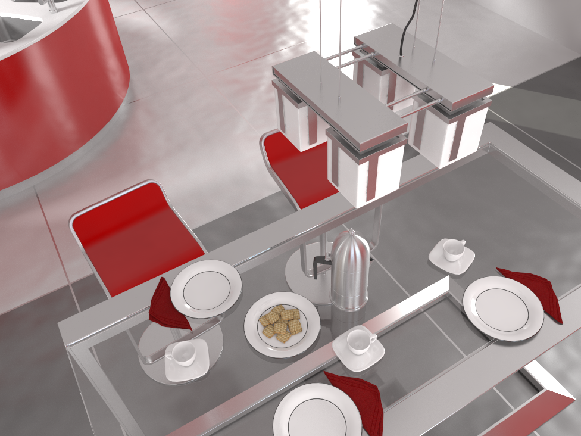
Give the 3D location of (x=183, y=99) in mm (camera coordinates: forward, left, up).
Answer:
(4075, 831, 913)

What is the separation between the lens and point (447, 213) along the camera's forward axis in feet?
5.73

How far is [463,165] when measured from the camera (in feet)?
6.25

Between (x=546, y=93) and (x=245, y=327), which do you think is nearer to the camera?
(x=245, y=327)

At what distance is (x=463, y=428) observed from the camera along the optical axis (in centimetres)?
225

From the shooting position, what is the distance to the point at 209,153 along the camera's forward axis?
11.8 ft

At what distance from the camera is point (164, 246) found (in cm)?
206

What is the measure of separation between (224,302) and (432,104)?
2.86 ft

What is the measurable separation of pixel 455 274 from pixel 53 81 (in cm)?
273

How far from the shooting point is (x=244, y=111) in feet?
12.9

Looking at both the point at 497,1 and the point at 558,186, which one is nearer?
the point at 558,186

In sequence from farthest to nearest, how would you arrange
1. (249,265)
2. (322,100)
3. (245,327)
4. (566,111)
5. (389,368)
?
(566,111)
(249,265)
(245,327)
(389,368)
(322,100)

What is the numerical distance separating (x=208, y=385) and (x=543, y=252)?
106 cm

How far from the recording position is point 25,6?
10.9ft

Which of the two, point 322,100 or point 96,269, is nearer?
point 322,100

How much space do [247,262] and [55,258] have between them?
1848 mm

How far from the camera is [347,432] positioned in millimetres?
1267

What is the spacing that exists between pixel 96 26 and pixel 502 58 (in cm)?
307

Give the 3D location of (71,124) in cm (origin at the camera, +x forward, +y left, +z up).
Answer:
(345, 143, 61)

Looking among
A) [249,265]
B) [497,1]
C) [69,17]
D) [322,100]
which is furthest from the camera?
[497,1]

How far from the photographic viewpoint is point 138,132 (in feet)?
12.5

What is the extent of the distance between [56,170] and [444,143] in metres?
3.16

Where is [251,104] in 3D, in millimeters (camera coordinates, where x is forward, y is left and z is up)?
(3981, 294, 855)
